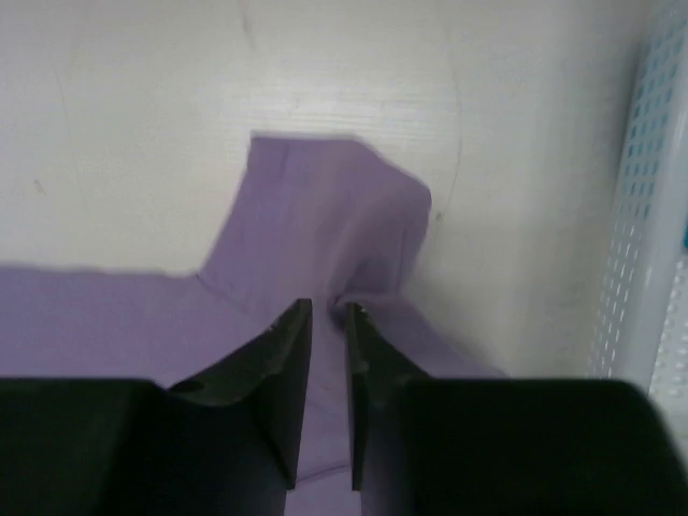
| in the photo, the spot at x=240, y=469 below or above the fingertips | below |
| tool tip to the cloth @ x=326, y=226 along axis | 4.0 inches |
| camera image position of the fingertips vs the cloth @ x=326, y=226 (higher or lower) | lower |
